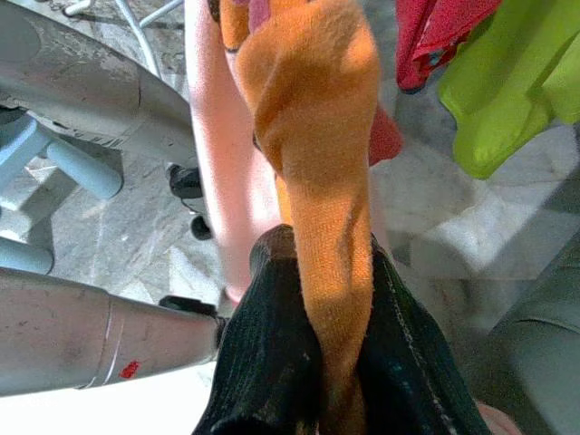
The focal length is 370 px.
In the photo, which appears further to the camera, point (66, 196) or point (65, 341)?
point (66, 196)

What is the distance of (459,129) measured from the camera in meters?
0.724

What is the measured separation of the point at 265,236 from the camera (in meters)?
0.085

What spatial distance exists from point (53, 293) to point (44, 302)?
0.011 m

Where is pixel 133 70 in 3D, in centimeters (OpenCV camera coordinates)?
(-15.9, -14.7, 37.1)

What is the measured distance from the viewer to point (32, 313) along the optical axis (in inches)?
10.47

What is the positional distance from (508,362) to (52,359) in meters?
0.447

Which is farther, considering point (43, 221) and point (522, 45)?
point (43, 221)

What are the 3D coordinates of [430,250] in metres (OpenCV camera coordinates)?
(0.308, 0.080, 0.790)

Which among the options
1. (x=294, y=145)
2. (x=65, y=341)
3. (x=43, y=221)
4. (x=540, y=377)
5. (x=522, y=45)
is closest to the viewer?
(x=294, y=145)

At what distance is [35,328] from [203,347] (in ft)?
0.747

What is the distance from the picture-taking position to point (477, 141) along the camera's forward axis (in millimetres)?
663

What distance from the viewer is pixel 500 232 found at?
0.793m

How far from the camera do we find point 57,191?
3.523 feet

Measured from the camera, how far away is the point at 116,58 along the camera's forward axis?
1.165 feet

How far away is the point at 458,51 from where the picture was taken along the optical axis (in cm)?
66.0

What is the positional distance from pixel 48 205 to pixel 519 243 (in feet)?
4.069

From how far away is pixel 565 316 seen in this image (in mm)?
392

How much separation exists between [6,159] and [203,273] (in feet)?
1.577

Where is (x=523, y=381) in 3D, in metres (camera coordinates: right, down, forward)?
(0.245, 0.174, 0.377)

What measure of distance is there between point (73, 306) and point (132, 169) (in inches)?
33.17

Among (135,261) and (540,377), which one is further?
(135,261)

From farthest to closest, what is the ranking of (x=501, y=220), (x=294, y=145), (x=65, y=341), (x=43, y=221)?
1. (x=43, y=221)
2. (x=501, y=220)
3. (x=65, y=341)
4. (x=294, y=145)
